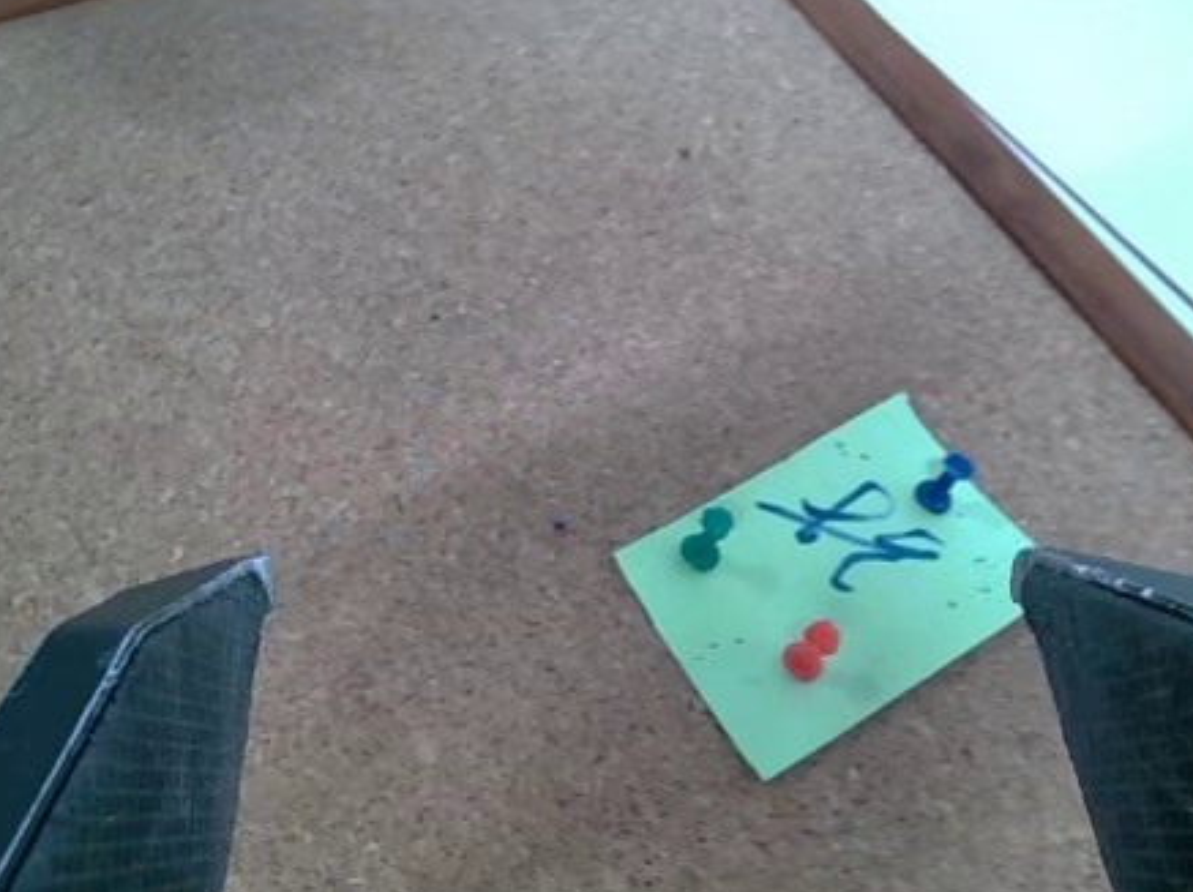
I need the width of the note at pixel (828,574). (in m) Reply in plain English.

Measured across, the note at pixel (828,574) comes to 0.051m.

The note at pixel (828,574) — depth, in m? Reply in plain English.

Measured from the camera, the note at pixel (828,574) is 0.205m away.

